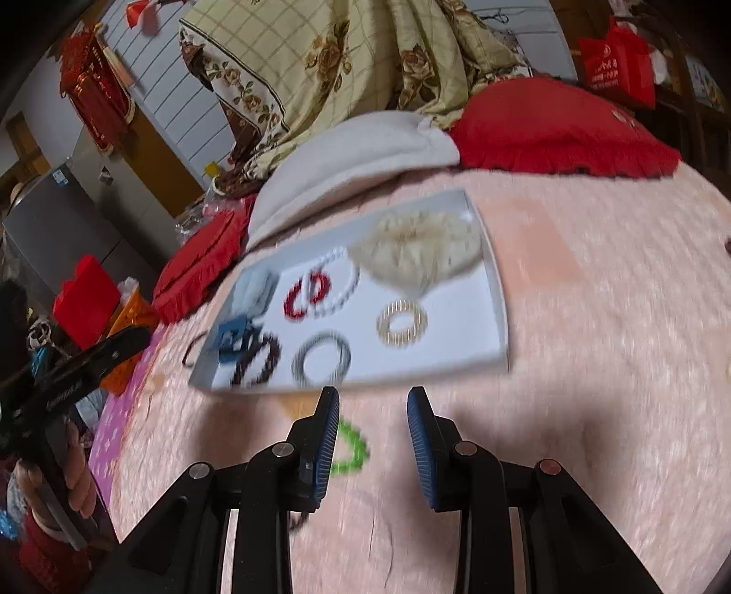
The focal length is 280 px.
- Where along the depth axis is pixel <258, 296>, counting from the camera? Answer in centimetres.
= 34.3
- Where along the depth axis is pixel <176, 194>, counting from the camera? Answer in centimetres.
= 114.2
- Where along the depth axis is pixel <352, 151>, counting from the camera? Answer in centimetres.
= 36.5
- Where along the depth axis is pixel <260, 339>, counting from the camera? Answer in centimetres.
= 31.2
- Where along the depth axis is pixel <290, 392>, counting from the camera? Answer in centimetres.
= 22.2
